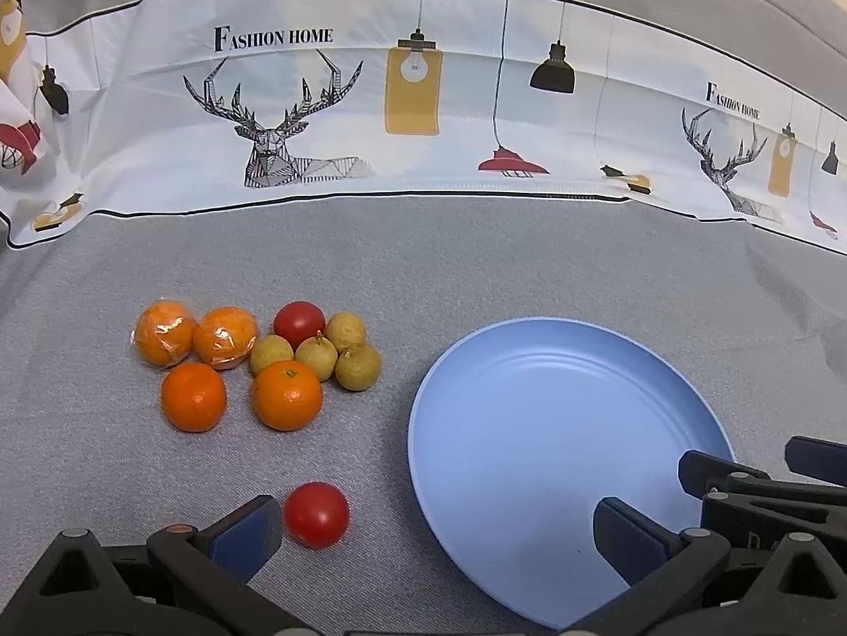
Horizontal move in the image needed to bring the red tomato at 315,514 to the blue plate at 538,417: right.
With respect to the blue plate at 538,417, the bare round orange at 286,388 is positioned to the left in the frame.
